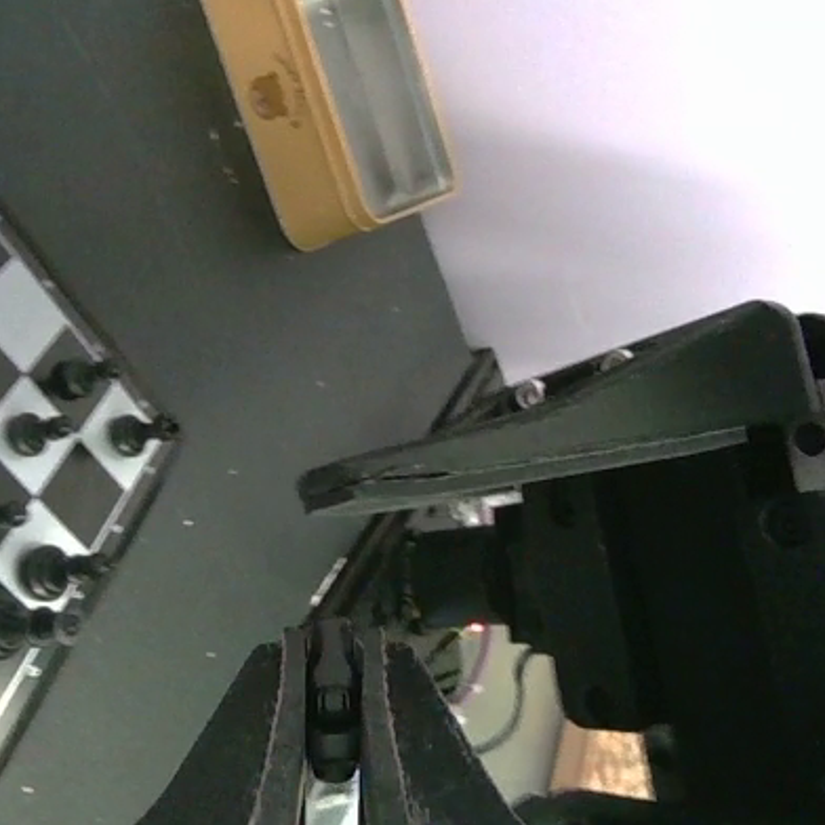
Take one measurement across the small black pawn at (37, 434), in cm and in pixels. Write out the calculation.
Actual size: about 2.1 cm
Edges: (7, 434), (70, 434)
Apparent size = 70 - 7 = 63 px
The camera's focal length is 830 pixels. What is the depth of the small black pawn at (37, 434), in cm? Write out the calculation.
Depth = focal length * actual size / apparent size = 830 * 2.1 / 63 = 27.7 cm
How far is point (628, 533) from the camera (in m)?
0.164
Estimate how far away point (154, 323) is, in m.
0.388
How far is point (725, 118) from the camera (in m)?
0.633
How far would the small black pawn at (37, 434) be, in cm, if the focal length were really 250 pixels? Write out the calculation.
Depth = focal length * actual size / apparent size = 250 * 2.1 / 63 = 8.3 cm
